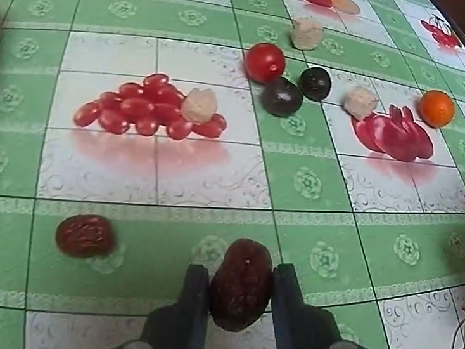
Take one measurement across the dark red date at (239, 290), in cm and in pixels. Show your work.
Physical size ≈ 3.0 cm
Endpoints: (221, 328), (263, 245)
Size in pixels = √((263 − 221)² + (328 − 245)²) = 93 px
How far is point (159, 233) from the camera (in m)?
0.20
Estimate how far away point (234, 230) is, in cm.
21.5
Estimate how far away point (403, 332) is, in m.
0.21
